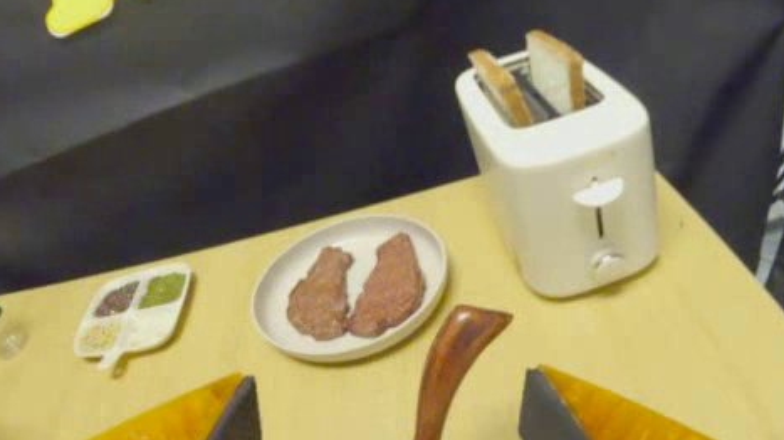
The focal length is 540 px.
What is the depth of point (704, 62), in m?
0.687
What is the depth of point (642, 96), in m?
0.730
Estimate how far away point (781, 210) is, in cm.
83.0
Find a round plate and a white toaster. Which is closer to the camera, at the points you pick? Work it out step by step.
Round plate: pixel (358, 234), depth: about 60.3 cm
White toaster: pixel (566, 167), depth: about 36.2 cm
Compare the depths: 36.2 < 60.3
Answer: white toaster
